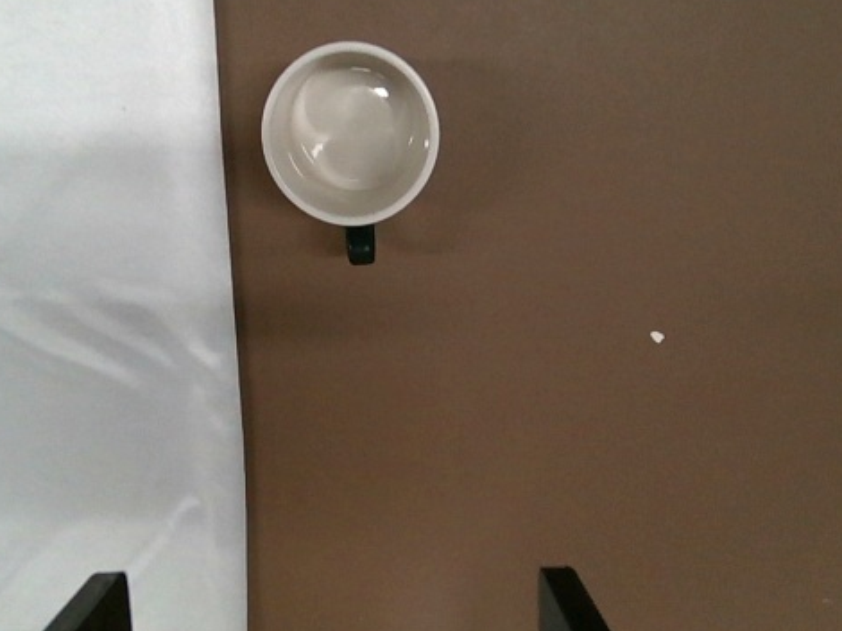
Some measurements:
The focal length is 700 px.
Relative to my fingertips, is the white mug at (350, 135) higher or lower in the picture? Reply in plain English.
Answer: The white mug at (350, 135) is higher in the picture.
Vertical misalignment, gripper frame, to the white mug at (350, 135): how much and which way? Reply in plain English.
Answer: Move 15 centimetres up.
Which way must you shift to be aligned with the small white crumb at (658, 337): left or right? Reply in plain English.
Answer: I'm going with right.
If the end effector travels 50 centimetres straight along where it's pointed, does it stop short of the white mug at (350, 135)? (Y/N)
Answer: N.
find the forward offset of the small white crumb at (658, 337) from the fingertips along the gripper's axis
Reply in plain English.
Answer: 33 centimetres forward.
